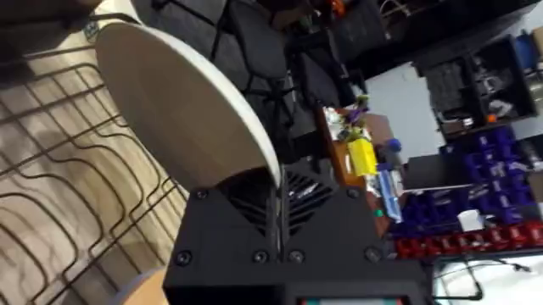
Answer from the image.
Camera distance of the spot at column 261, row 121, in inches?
I'd estimate 93.9in.
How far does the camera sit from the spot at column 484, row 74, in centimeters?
Somewhere near 290.7cm.
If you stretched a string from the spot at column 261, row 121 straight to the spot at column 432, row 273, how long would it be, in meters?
~1.522m
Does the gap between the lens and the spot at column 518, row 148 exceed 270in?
nope
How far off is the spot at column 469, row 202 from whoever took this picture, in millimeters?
It's roughly 3003mm from the lens.
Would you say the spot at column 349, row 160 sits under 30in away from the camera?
nope
